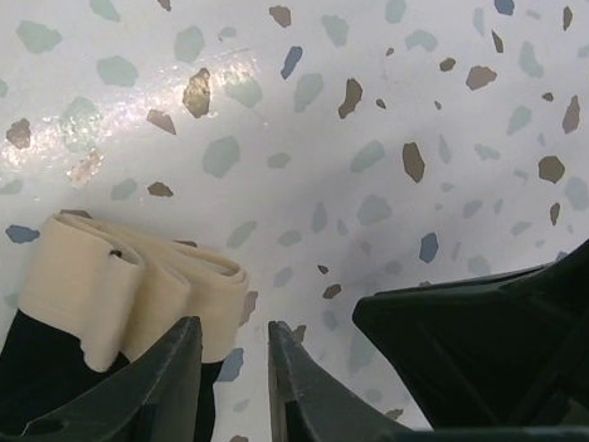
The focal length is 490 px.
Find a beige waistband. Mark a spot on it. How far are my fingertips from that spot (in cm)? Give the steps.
Where the fingertips would meet: pixel (233, 330), depth ~ 14.8 cm
Beige waistband: pixel (108, 283), depth ~ 16.9 cm
Forward = object depth - fingertip depth = 16.9 - 14.8 = 2.1 cm
Right of the fingertips ~ -4.4 cm
Down from the fingertips ~ -1.3 cm
Total distance = sqrt(forward**2 + right**2 + down**2) = sqrt(2.1**2 + (-4.4)**2 + (-1.3)**2) = 5.0 cm
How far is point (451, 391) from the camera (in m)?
0.175
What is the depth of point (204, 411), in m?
0.220
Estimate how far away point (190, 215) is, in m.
0.211
